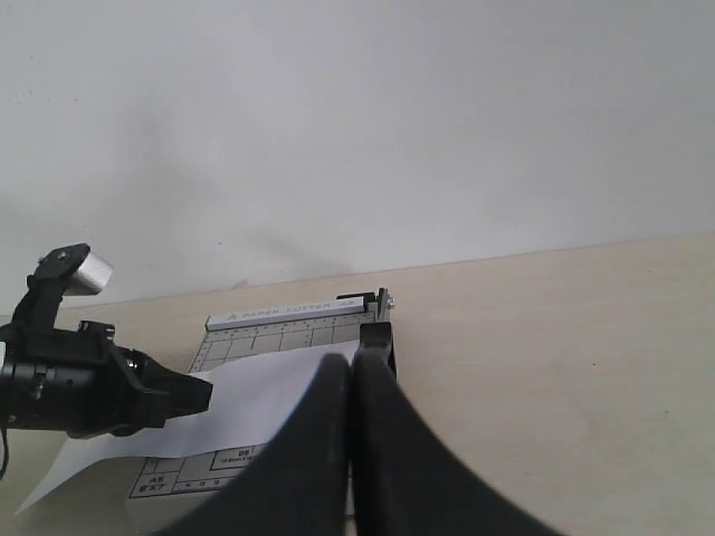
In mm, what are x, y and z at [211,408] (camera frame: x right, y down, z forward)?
(-115, 140, 455)

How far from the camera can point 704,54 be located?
567mm

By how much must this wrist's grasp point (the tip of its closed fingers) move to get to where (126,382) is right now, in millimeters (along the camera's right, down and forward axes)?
(-139, 55, 222)

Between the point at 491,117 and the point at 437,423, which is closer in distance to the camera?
the point at 437,423

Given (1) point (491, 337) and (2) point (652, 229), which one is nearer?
(1) point (491, 337)

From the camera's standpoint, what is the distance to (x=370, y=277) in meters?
0.694

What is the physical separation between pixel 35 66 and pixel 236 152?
9.35 inches

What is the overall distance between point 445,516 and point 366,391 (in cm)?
3.6

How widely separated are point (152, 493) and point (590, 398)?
0.338 meters

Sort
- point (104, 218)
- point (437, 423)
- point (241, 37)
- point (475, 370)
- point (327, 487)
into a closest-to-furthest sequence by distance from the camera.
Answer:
1. point (327, 487)
2. point (437, 423)
3. point (475, 370)
4. point (241, 37)
5. point (104, 218)

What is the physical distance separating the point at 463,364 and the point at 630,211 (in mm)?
301

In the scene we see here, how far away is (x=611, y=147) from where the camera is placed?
0.617 m

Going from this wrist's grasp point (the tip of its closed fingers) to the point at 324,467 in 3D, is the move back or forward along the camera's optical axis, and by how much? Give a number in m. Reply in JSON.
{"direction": "back", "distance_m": 0.046}

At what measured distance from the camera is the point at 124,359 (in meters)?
0.368

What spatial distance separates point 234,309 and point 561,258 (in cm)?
39.9

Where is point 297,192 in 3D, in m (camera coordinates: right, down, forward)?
(-0.066, -0.054, 0.667)

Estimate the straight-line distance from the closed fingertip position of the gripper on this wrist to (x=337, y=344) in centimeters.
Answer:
39.1

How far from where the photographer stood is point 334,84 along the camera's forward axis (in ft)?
1.984

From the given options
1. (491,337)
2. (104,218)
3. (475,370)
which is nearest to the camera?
(475,370)

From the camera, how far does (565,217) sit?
658 millimetres

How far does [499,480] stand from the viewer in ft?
1.283

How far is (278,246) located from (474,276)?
245 mm

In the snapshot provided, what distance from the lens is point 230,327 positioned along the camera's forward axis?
563 millimetres

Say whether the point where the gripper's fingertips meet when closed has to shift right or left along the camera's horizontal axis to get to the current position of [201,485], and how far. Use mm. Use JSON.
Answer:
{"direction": "left", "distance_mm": 104}

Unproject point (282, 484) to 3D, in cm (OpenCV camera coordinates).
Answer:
(-0.9, 3.1, 7.0)

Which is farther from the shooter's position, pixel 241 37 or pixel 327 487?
pixel 241 37

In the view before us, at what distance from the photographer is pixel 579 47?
572 mm
